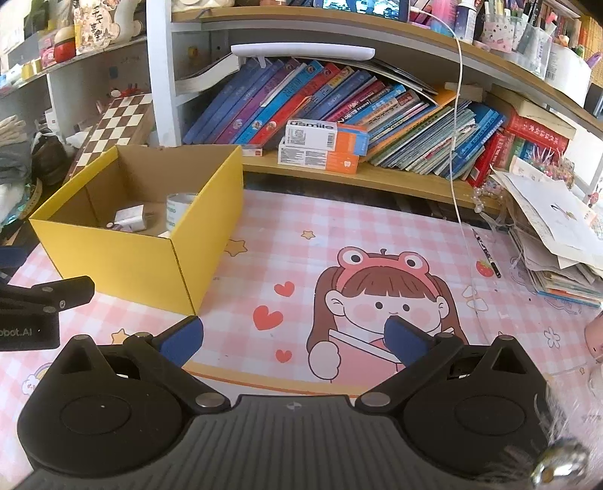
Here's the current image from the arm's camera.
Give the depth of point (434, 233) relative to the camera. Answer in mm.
448

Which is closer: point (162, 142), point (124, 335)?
point (124, 335)

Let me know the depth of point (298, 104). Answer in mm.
472

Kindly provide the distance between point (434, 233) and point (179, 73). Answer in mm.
576

